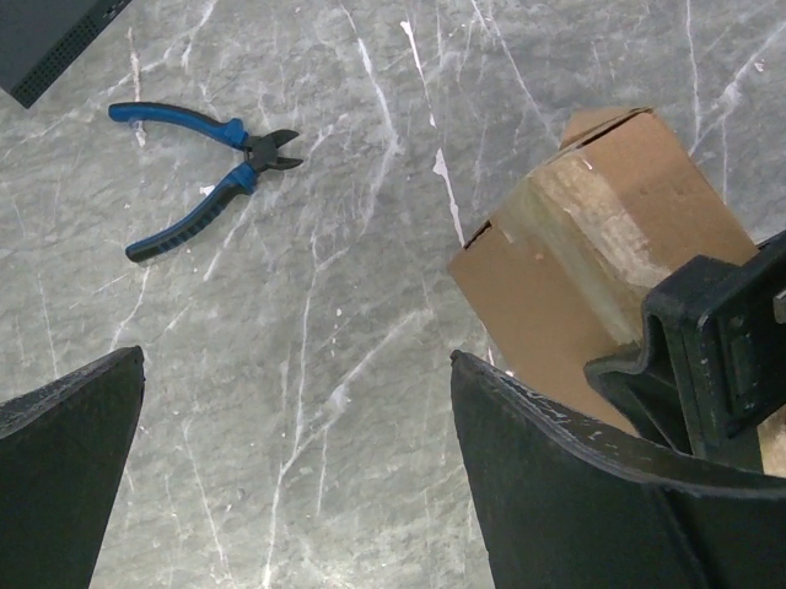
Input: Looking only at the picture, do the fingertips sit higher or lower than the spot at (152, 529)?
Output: higher
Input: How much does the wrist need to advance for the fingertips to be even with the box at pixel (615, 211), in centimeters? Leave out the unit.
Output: 7.4
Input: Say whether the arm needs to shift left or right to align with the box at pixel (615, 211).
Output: right
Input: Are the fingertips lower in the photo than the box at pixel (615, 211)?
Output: yes
